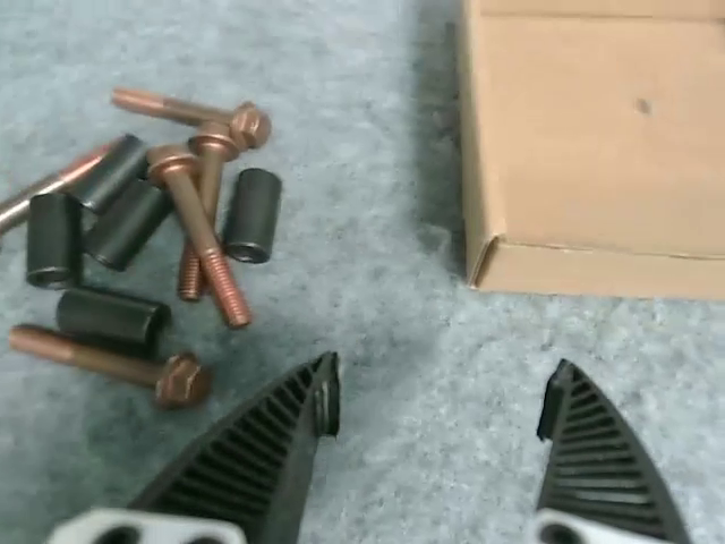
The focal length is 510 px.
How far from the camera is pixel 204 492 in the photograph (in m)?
0.08

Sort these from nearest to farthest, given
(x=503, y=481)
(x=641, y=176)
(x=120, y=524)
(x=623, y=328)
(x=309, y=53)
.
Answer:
(x=120, y=524), (x=503, y=481), (x=623, y=328), (x=641, y=176), (x=309, y=53)

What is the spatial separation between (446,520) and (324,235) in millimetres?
110

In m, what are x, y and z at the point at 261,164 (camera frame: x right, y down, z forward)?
(-0.048, -0.045, 0.216)

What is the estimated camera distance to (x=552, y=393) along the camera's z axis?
0.356 ft

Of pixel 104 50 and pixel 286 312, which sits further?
pixel 104 50

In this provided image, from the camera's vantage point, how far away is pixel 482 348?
183 millimetres

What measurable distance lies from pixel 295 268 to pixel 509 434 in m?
0.10

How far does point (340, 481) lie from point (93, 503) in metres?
0.08

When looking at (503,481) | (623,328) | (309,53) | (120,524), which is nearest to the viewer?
(120,524)

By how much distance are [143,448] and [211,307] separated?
52mm

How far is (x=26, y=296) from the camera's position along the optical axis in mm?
192

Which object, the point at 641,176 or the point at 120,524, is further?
the point at 641,176

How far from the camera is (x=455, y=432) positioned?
0.563 ft

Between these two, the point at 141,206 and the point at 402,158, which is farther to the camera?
the point at 402,158

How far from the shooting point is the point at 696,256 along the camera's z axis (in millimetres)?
152

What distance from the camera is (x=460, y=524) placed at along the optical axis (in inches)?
6.33

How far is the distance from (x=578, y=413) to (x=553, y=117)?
0.16 m

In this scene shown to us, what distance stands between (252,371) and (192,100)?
0.13 metres

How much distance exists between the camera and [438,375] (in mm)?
179

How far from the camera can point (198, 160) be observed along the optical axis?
200 millimetres

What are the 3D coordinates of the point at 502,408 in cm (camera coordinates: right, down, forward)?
(4.3, 4.6, 17.5)

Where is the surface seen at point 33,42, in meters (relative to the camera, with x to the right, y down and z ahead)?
(-0.165, -0.111, 0.246)
